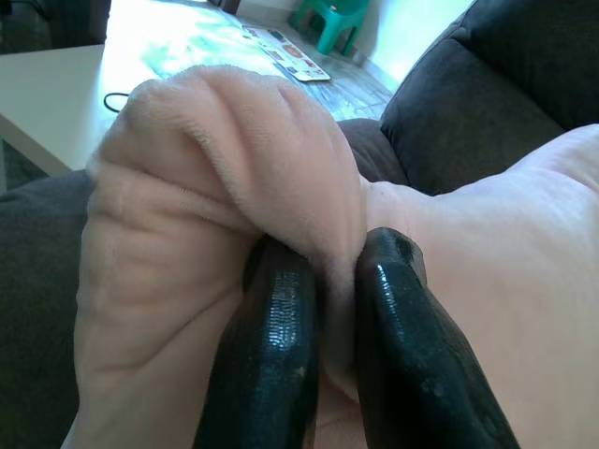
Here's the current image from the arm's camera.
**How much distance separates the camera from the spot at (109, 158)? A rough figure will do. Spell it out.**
Ninety-two millimetres.

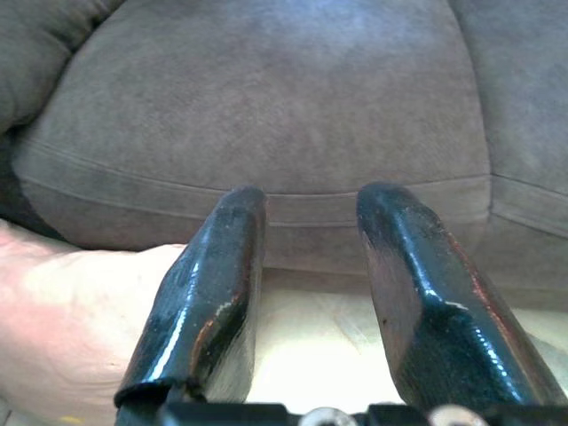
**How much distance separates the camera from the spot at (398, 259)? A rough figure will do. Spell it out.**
Seventy millimetres.

